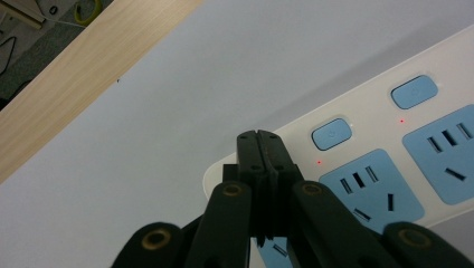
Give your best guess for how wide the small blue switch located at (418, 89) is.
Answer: It's about 0.4 in across.
